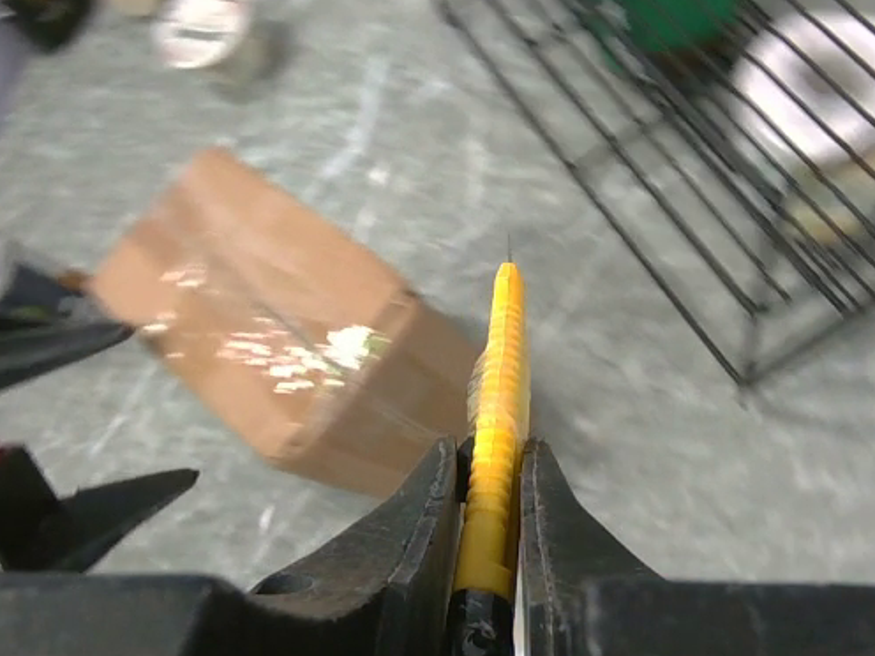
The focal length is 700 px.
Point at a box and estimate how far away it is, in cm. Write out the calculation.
Position in the image: (284, 323)
Opposite edges: (220, 416), (369, 252)
Apparent span = √((369 - 220)² + (416 - 252)²) = 222 px
Actual span ≈ 10.0 cm
Depth = focal length × actual span / apparent span = 700 × 10.0 / 222 = 31.5 cm
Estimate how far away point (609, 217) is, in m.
0.523
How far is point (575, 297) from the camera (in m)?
0.518
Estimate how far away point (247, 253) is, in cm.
33.3
